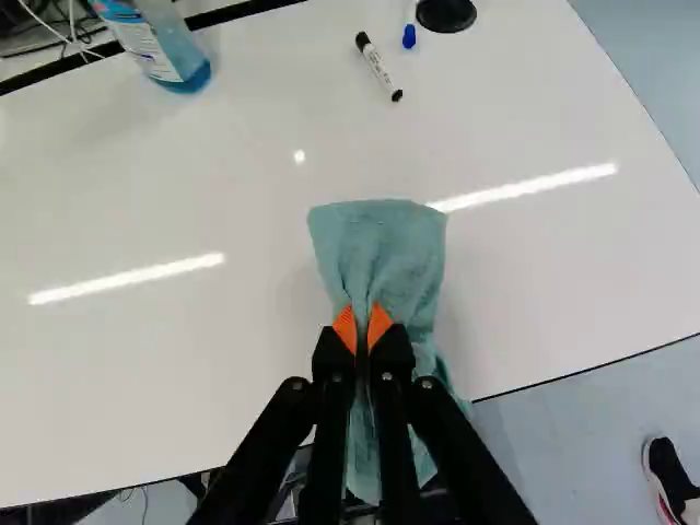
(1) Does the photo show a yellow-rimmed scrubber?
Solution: no
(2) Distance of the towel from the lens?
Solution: 159 mm
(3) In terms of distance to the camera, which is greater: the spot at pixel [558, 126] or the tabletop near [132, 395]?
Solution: the spot at pixel [558, 126]
